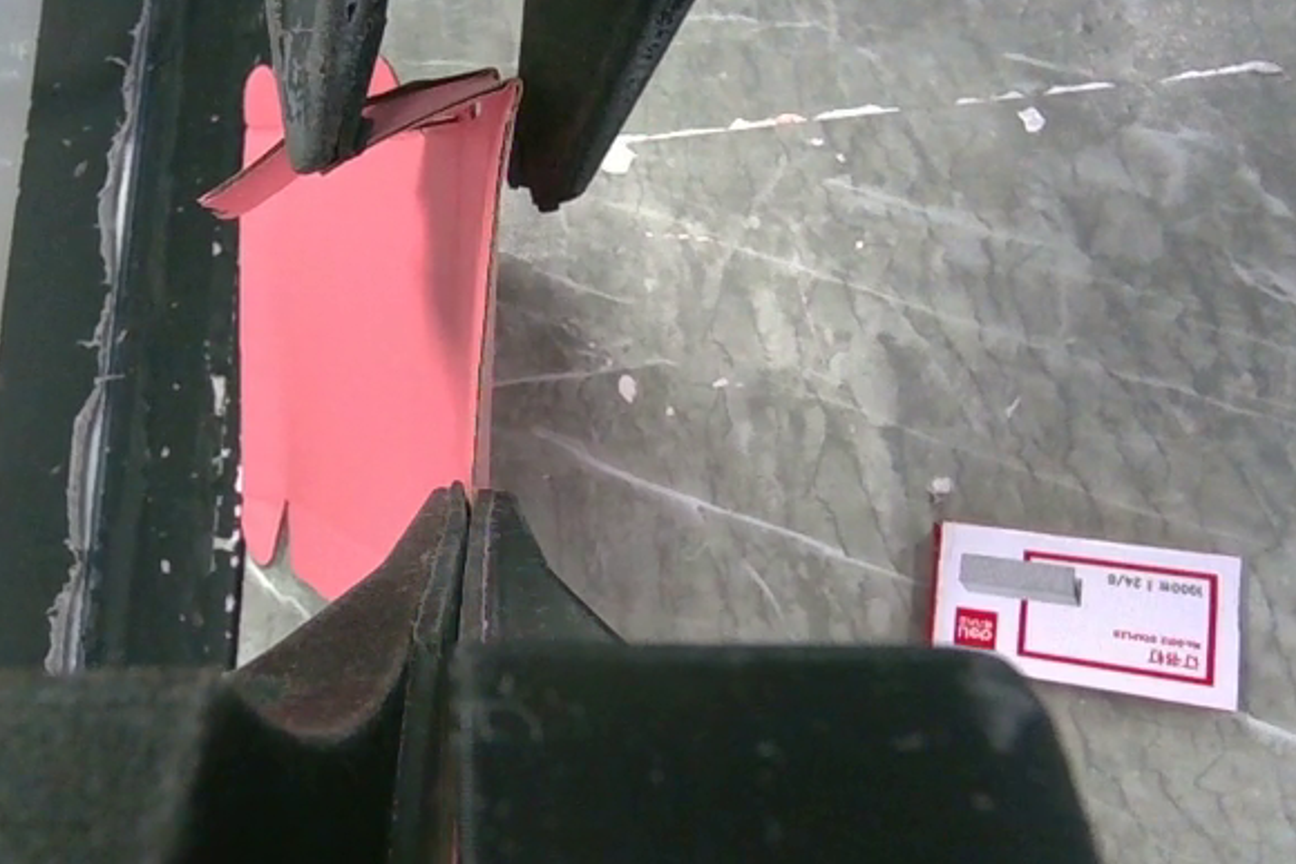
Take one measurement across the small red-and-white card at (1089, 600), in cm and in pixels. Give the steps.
Real size ≈ 3.6 cm
Endpoints: (1078, 684), (1097, 540)
Size in pixels = √((1097 − 1078)² + (684 − 540)²) = 145 px
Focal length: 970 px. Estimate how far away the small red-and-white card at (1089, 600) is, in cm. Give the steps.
Distance from the camera = focal length × real size / size in pixels = 970 × 3.6 / 145 = 24.1 cm
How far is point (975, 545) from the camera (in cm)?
25.2
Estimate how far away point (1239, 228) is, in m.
0.261
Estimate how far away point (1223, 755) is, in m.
0.239
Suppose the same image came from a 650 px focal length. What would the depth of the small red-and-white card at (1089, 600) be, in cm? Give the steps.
Distance from the camera = focal length × real size / size in pixels = 650 × 3.6 / 145 = 16.1 cm
